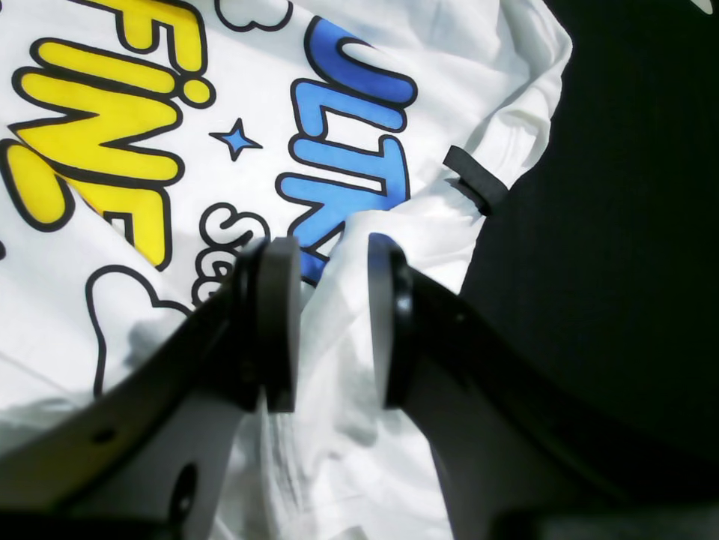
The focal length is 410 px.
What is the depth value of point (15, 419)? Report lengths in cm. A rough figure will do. 14 cm
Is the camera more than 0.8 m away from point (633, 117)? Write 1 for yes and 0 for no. 0
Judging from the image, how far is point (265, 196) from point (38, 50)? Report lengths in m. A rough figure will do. 0.12 m
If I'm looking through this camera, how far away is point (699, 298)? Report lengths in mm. 361 mm
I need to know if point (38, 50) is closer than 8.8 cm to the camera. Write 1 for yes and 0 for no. 0
